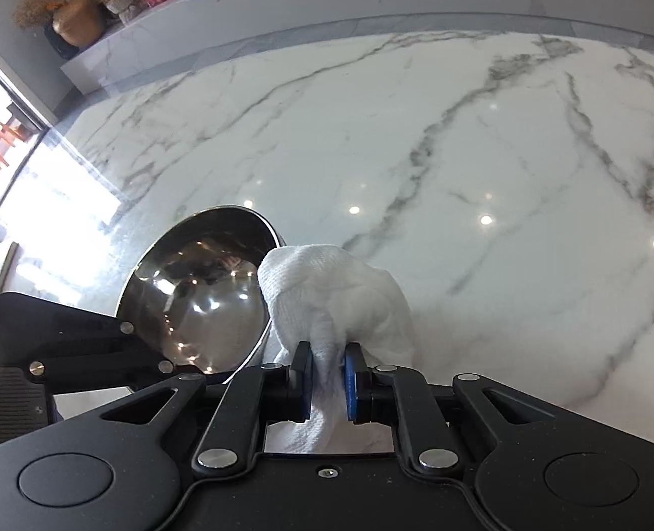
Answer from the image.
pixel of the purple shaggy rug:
can't see any purple shaggy rug
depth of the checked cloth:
not in frame
the white cloth located at [337, 295] ↔ the spot at pixel [367, 111] distance:
10.2 inches
